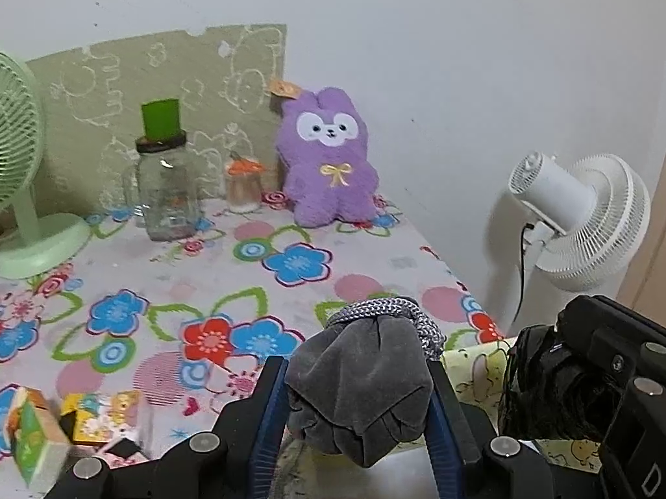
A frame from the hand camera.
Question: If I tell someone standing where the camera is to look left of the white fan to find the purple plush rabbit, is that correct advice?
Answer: yes

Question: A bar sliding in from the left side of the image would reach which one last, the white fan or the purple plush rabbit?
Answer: the white fan

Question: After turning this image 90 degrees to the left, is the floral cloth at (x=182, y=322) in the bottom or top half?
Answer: bottom

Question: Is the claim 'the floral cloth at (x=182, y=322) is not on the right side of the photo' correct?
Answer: yes

